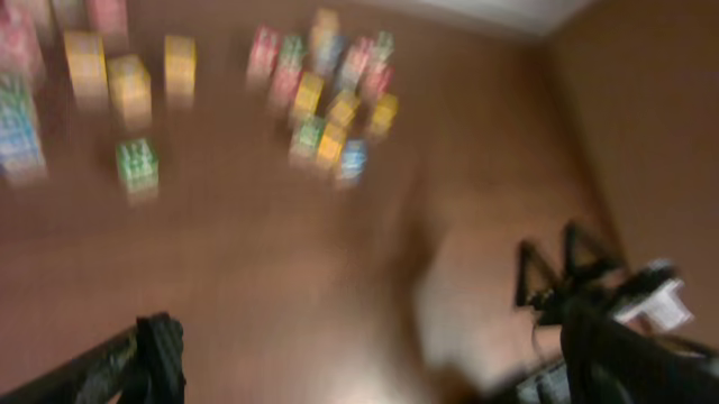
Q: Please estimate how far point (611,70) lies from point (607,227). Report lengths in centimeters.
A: Roughly 38.3 cm.
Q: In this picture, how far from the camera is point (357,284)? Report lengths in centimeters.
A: Roughly 49.0 cm from the viewpoint.
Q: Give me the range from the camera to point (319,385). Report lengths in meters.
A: I'd say 0.427 m.
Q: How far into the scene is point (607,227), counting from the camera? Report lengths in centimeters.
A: I'd estimate 87.9 cm.
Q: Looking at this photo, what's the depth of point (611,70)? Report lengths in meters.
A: Looks like 0.878 m.
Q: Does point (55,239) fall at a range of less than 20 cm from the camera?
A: No.
